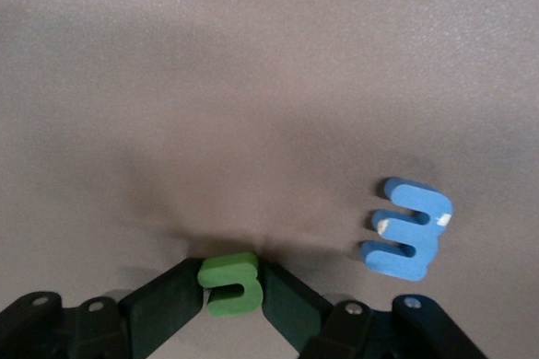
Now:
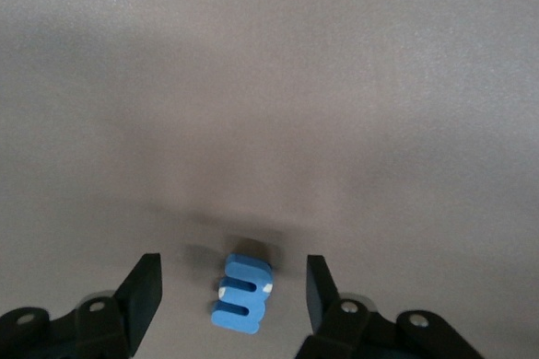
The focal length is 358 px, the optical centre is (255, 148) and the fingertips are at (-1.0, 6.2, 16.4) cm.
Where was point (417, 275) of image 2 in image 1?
out of view
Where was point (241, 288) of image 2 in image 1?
[408, 220]
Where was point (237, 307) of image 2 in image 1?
[401, 246]
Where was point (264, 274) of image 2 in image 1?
[443, 200]
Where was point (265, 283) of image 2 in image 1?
[442, 212]
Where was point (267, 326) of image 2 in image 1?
[438, 271]
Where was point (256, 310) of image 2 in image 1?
[426, 250]
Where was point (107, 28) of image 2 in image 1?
out of view
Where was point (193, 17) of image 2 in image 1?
out of view
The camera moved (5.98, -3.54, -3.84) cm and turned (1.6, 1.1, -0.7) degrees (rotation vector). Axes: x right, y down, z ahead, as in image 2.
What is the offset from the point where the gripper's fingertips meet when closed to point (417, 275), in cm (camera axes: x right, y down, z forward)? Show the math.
In image 1: out of view, so can't triangulate
Depth ≈ 17.1 cm
Right of the camera = (x − centre x) × depth / focal length = (417 − 255) × 17.1 / 358 = 7.7 cm
Down from the camera = (y − centre y) × depth / focal length = (275 − 148) × 17.1 / 358 = 6.1 cm
From the fingertips = (right, down, depth) − fingertips = (7.7, 6.1, 17.1) − (-1.0, 6.2, 16.4) = (8.7, -0.1, 0.7) cm
Would closing now pinch that exact spot? no
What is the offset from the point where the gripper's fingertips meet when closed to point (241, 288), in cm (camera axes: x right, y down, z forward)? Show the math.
In image 1: (408, 220)
Lens distortion: small
Without the rotation = (408, 220) rotated by (-1.6, -1.1, 0.7) degrees = (400, 232)
Shift in x = 400 − 241 = 159 px
Pixels from centre = 400 − 255 = 145 px
Depth = (focal length × move right − pixels from centre × move ahead) / shift = (358 × 5.98 − 145 × (-3.84)) / 159 = (2140.84 − (-556.8)) / 159 = 2697.64 / 159 = 17.0 cm
Right of the camera = (x − centre x) × depth / focal length = (241 − 255) × 17.0 / 358 = -0.7 cm
Down from the camera = (y − centre y) × depth / focal length = (288 − 148) × 17.0 / 358 = 6.6 cm
From the fingertips = (right, down, depth) − fingertips = (-0.7, 6.6, 17.0) − (-1.0, 6.2, 16.4) = (0.3, 0.4, 0.6) cm
Would closing now pinch that exact spot? maybe
